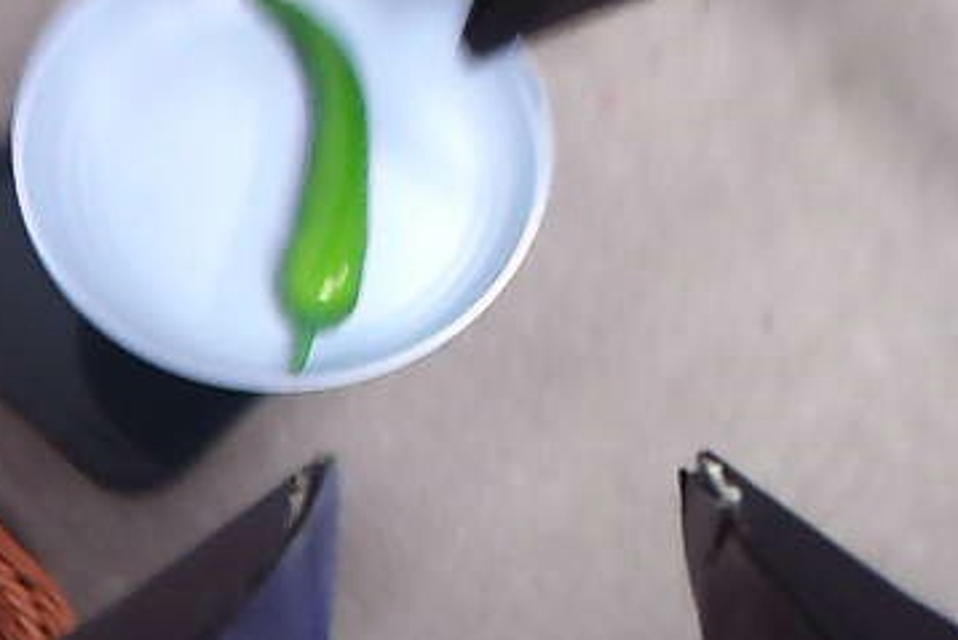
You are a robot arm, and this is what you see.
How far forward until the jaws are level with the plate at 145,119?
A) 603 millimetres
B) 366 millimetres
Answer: B
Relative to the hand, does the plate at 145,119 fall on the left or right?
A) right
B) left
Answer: B
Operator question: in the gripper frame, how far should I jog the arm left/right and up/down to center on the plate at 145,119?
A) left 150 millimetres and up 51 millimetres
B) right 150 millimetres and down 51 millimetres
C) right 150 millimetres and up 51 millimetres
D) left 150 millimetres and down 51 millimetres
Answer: D
